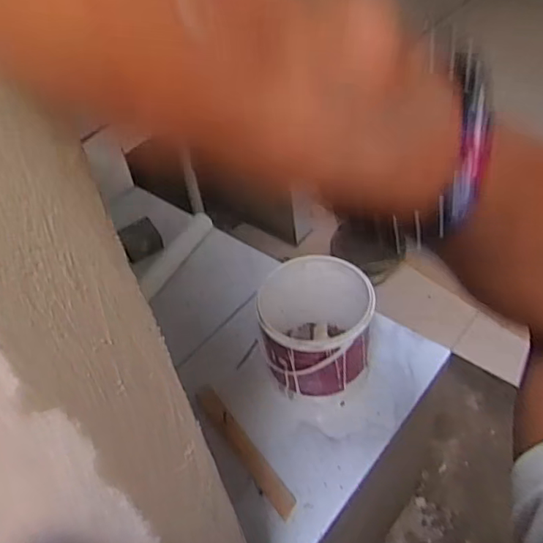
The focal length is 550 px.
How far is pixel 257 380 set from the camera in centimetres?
100.4

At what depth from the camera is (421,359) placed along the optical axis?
99.0cm

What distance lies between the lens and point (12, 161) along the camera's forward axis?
0.589ft

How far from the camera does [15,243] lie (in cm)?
19.5

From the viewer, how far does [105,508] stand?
32.2 cm

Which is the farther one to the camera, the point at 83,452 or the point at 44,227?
the point at 83,452

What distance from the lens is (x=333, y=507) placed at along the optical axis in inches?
33.02

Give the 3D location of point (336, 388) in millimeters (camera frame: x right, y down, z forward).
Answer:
(107, 190, 891)

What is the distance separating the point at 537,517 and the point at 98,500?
0.228 m

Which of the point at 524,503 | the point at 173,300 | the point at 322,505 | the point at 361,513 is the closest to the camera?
the point at 524,503

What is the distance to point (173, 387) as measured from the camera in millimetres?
314

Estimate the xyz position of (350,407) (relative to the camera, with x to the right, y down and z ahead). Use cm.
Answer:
(14.1, 24.1, 97.3)

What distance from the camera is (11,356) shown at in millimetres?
217

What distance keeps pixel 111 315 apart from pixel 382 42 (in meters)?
0.172

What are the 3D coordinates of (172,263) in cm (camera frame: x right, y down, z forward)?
(-20.9, -1.6, 115.5)

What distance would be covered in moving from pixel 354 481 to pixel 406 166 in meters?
0.810

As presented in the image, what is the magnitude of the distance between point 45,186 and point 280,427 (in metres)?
0.829

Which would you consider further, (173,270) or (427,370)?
(173,270)

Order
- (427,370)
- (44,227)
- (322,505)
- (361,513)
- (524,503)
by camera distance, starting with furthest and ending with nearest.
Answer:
(361,513), (427,370), (322,505), (524,503), (44,227)

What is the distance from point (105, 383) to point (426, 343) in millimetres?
830

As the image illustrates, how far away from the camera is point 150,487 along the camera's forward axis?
349mm

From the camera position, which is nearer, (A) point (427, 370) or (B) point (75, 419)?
(B) point (75, 419)

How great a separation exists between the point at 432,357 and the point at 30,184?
90.1 centimetres
